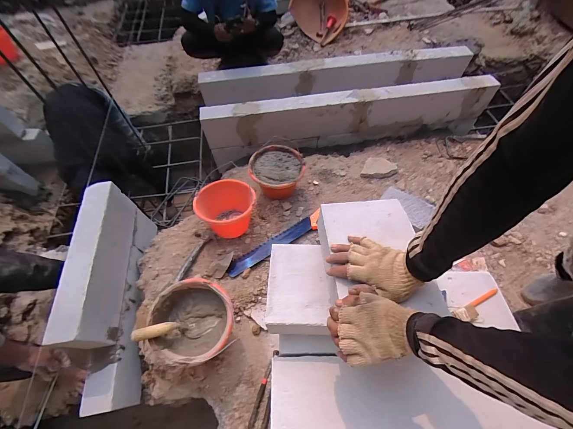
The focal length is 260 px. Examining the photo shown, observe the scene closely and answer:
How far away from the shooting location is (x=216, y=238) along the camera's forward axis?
1.110 meters

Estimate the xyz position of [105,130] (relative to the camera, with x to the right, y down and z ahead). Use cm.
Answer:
(-101.2, -47.2, 147.7)

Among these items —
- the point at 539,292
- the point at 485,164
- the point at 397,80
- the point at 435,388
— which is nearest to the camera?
the point at 485,164

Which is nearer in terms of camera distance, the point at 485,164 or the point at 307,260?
the point at 485,164

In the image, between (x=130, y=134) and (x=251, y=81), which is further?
(x=130, y=134)

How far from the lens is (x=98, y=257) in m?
0.936

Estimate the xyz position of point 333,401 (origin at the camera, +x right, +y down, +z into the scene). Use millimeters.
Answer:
(103, 406, 572)

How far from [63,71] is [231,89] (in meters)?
1.425

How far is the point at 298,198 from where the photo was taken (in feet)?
4.091

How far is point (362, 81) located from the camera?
1.559 m

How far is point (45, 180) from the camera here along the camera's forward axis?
1650mm

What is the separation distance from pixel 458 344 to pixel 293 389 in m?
0.398

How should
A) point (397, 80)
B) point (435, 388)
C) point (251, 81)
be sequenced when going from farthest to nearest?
1. point (397, 80)
2. point (251, 81)
3. point (435, 388)

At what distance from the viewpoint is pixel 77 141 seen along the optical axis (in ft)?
4.510

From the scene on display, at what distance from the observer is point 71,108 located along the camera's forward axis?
131.3 cm

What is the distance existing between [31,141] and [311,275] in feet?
6.438

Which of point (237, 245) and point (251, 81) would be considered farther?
point (251, 81)

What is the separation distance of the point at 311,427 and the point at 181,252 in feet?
2.536

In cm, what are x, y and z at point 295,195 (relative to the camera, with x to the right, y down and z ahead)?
(4.4, -9.2, 126.1)

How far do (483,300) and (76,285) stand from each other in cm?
121.4

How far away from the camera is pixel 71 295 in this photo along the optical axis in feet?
2.791

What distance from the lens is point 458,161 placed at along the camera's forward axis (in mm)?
1389

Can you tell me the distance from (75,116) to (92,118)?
0.093 metres
